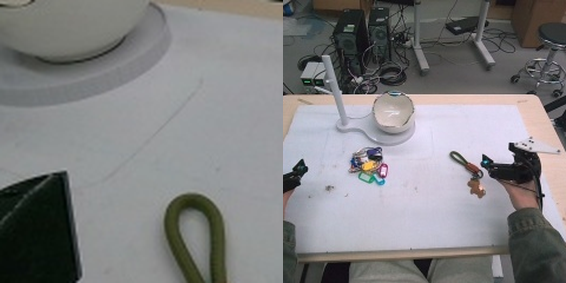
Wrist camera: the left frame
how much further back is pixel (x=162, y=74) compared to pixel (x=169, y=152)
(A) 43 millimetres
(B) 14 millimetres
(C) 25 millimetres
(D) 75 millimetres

(D)

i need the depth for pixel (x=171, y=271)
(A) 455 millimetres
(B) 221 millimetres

(B)

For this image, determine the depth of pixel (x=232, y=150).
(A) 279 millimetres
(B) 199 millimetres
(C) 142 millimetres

(A)

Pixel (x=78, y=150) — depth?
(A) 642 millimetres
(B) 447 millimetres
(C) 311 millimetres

(C)

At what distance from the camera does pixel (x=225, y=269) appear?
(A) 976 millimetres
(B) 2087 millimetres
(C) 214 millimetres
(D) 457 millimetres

(C)

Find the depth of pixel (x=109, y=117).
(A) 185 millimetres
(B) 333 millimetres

(B)

